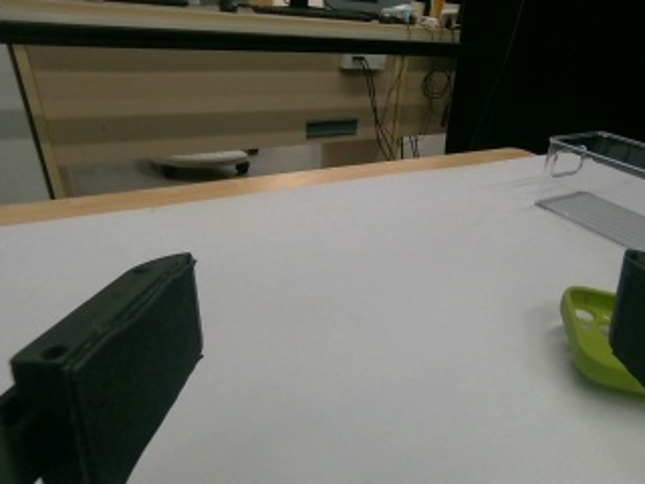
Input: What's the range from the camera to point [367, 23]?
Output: approximately 154 centimetres
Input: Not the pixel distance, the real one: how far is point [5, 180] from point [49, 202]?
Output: approximately 99 centimetres
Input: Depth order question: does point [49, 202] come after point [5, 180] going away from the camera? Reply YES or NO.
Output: NO
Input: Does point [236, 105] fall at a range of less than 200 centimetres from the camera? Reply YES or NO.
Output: YES
